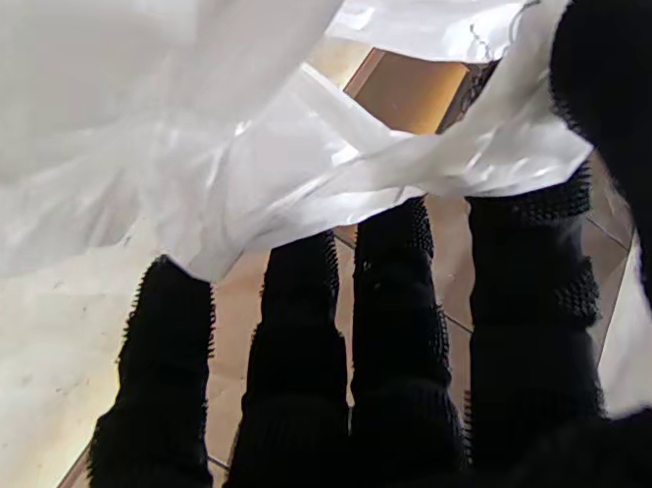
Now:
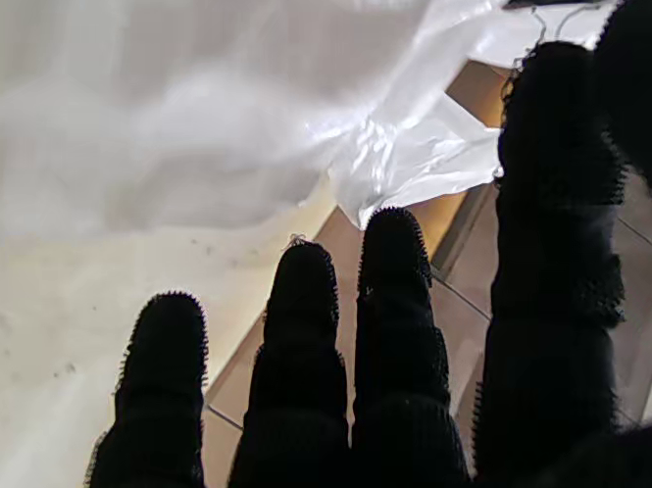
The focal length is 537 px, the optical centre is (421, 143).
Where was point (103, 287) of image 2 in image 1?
[3, 283]
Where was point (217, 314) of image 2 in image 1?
hidden
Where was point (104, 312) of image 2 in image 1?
[4, 310]
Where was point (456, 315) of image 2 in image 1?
hidden
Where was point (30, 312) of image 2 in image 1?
out of view
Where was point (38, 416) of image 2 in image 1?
out of view
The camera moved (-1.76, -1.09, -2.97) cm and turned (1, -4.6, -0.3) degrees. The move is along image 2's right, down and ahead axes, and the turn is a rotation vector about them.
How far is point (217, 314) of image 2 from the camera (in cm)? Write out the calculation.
Match in image 1: hidden, so can't triangulate
Estimated depth ≈ 52.2 cm
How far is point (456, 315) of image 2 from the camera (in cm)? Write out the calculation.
Match in image 1: hidden, so can't triangulate
Estimated depth ≈ 61.9 cm
